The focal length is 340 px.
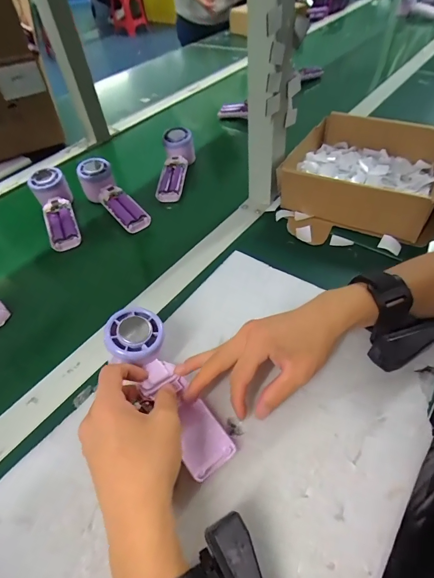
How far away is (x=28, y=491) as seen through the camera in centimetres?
29.2

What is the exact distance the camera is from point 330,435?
0.307 metres

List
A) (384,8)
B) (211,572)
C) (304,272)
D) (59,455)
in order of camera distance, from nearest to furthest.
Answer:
(211,572) < (59,455) < (304,272) < (384,8)

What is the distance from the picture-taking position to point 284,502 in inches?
10.78

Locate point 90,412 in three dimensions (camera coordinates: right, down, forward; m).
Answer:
(-0.098, 0.096, 0.267)

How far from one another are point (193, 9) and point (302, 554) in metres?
1.728

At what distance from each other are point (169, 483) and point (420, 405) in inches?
9.43

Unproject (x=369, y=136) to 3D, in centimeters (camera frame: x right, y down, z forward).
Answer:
(29.0, -28.9, 64.9)

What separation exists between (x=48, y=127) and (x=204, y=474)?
2.375 feet

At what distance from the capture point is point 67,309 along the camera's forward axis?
23.20 inches

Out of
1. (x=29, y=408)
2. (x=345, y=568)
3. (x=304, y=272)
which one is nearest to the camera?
(x=345, y=568)

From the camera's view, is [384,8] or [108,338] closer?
[108,338]

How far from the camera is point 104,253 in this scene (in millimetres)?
578

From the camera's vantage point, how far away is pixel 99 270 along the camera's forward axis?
0.581 m

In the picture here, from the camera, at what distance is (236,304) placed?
411mm

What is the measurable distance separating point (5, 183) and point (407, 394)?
2.423ft

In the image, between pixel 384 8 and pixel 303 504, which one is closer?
pixel 303 504

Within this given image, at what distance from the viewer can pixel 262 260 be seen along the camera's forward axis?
1.490ft

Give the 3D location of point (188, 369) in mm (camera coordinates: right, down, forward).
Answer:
(-28, 77, 327)

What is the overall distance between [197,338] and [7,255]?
0.657 metres

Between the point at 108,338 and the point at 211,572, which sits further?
the point at 108,338

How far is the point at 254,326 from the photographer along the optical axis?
1.019ft

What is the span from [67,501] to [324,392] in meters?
0.248
